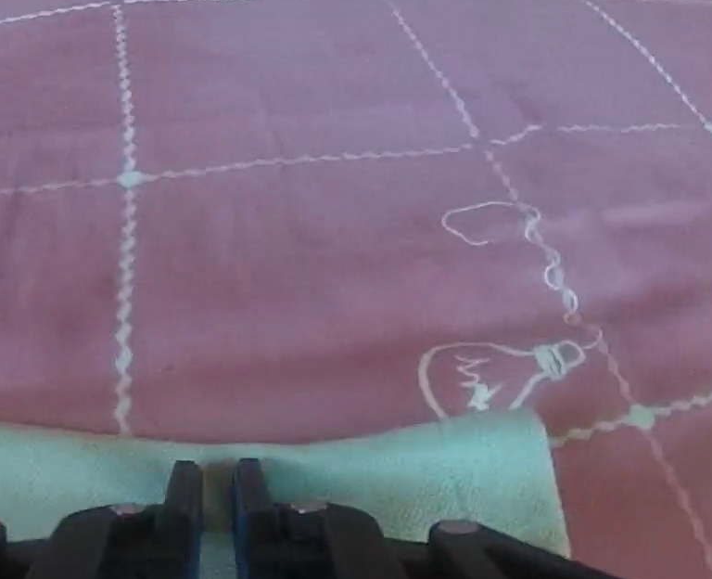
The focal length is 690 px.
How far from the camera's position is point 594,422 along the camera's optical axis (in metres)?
0.189

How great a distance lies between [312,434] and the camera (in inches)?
6.88

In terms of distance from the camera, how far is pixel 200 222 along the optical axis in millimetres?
228

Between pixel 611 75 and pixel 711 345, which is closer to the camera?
pixel 711 345

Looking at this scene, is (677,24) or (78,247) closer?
(78,247)

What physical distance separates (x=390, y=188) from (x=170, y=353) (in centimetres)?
10.8

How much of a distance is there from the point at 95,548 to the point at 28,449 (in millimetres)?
74

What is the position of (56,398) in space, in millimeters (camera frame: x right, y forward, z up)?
(-79, 170, -29)

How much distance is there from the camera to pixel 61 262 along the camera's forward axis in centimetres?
20.7

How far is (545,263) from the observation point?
0.236 m

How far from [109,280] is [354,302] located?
7.5 centimetres

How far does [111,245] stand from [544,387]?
143 millimetres

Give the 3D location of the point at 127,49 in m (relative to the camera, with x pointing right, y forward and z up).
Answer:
(-0.106, 0.305, 0.117)

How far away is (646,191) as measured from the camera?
278mm

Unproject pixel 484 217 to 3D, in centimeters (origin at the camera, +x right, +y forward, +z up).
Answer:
(4.7, 25.0, 2.6)

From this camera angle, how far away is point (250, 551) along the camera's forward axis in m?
0.097

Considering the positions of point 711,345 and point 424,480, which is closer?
point 424,480

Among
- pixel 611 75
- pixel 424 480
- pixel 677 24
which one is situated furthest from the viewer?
pixel 677 24

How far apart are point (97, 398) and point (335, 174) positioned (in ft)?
0.409

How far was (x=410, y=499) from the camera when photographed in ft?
0.462

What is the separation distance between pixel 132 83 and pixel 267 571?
24.7cm

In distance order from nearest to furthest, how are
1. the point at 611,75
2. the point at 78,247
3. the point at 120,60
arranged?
the point at 78,247
the point at 120,60
the point at 611,75

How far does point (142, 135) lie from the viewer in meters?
0.259
